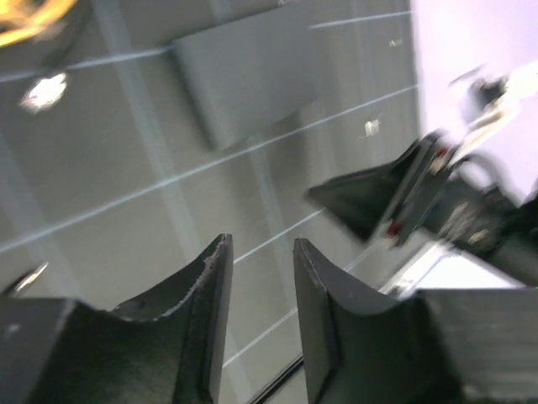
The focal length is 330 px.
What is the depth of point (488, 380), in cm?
2.9
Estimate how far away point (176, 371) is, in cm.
6.0
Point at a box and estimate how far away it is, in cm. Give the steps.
Pixel: (245, 76)
Edges: (236, 21), (271, 126)
Apparent size = sqrt((271 - 236)^2 + (126 - 21)^2) = 111 px
True size: about 9.9 cm
Distance from the camera = focal length * true size / apparent size = 330 * 9.9 / 111 = 29.4 cm
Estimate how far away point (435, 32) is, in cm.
52.5
